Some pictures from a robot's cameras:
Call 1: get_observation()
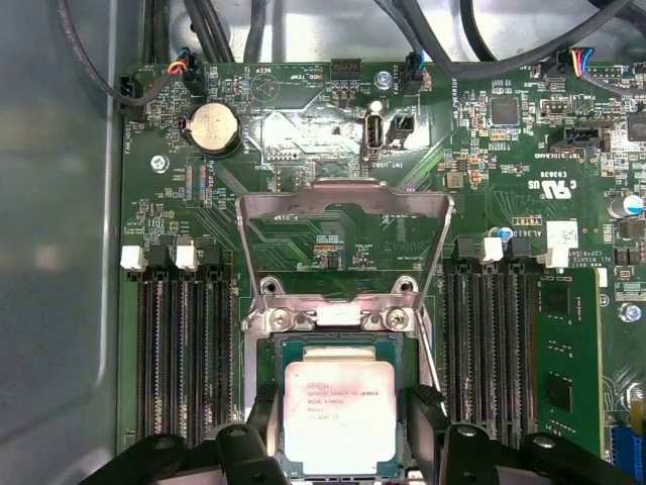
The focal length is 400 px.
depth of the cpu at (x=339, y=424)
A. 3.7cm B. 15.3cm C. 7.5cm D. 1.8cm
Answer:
B
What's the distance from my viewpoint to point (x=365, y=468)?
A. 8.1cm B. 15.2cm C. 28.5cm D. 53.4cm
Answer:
B
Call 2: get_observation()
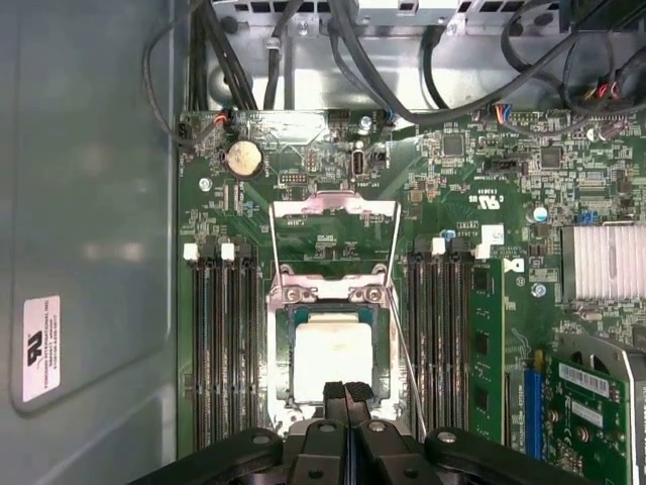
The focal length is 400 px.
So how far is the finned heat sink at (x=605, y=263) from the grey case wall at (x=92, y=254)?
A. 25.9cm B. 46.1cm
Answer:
A
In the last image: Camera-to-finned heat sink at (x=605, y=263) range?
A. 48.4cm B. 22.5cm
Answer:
B
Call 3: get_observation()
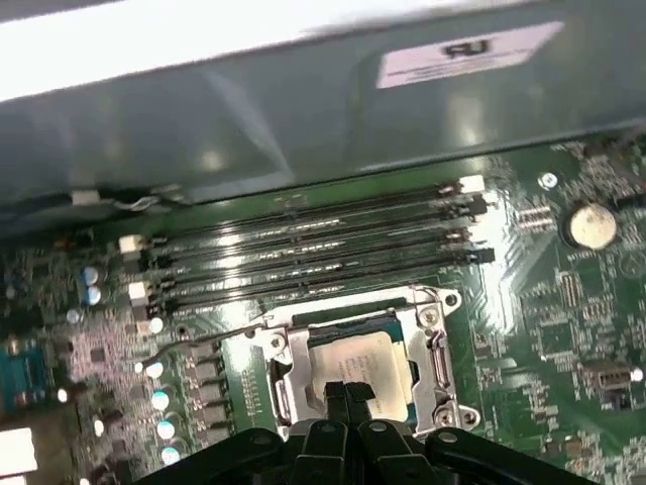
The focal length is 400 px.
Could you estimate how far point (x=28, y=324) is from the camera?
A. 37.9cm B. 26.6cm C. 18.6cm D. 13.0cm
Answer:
C
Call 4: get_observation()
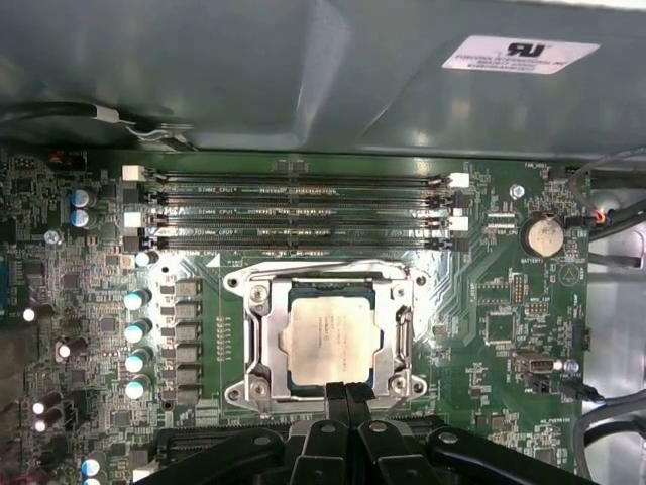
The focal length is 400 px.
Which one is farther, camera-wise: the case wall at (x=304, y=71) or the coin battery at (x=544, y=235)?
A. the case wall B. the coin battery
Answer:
B
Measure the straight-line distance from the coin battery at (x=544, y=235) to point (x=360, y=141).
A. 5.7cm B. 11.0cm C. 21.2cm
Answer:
B
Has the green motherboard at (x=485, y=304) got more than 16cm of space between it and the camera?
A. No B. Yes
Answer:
B
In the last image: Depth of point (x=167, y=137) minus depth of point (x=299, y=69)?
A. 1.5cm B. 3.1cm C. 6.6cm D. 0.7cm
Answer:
C
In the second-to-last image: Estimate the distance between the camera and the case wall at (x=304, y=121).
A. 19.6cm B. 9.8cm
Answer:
B
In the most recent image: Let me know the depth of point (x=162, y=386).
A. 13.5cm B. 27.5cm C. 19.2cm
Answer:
C
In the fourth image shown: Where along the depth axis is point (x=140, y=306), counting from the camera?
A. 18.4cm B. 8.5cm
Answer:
A
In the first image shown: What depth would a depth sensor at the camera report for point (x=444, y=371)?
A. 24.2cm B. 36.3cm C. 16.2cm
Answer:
C
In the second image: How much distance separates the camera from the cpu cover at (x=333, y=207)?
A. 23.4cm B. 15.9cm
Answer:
A
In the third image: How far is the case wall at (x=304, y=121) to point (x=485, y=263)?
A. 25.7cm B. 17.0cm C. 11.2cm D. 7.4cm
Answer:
C
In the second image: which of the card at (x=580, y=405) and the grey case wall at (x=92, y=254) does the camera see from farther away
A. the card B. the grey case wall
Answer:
A
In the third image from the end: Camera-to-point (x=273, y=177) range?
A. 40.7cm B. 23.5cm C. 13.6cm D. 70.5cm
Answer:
B
